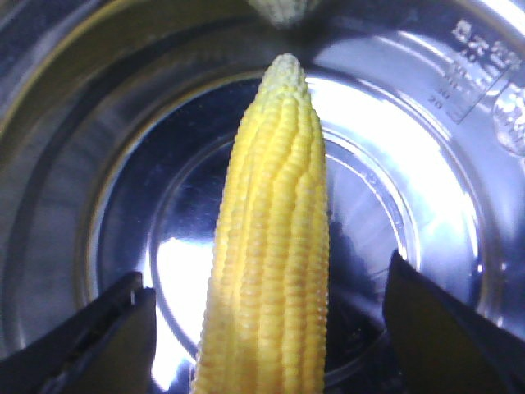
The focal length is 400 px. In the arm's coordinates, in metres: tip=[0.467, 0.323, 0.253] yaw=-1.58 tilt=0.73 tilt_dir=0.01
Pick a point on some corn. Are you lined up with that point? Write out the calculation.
Corn: at (271, 254)
Where the gripper would land if it went straight down: (272, 306)
Gap right in the image ≈ 0.000 m
Gap up in the image ≈ 0.019 m
Image right, in the arm's axes = (cos(yaw), sin(yaw)) = (cos(-1.58), sin(-1.58)) = (-0.009, -1.000)
Image up, in the arm's axes = (-sin(yaw), cos(yaw)) = (1.000, -0.009)
Move = gap right × image right + gap up × image up = 0.000 × (-0.009, -1.000) + 0.019 × (1.000, -0.009) = (0.019, 0.000) m
New position = tip + move = (0.467, 0.323) + (0.019, 0.000) = (0.486, 0.323) m
Length of the move = √(0.019² + 0.000²) = 0.019 m
Lined up (within 0.02 m)? 0.019 < 0.02, so yes
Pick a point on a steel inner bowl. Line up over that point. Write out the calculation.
Steel inner bowl: at (83, 164)
Where the gripper would land if it went straight down: (272, 306)
Gap right in the image ≈ -0.084 m
Gap up in the image ≈ 0.064 m
Image right, in the arm's axes = (cos(yaw), sin(yaw)) = (cos(-1.58), sin(-1.58)) = (-0.009, -1.000)
Image up, in the arm's axes = (-sin(yaw), cos(yaw)) = (1.000, -0.009)
Move = gap right × image right + gap up × image up = -0.084 × (-0.009, -1.000) + 0.064 × (1.000, -0.009) = (0.065, 0.083) m
New position = tip + move = (0.467, 0.323) + (0.065, 0.083) = (0.532, 0.406) m
Length of the move = √(0.065² + 0.083²) = 0.105 m
Already lined up (within 0.02 m)? 0.105 ≥ 0.02, so no
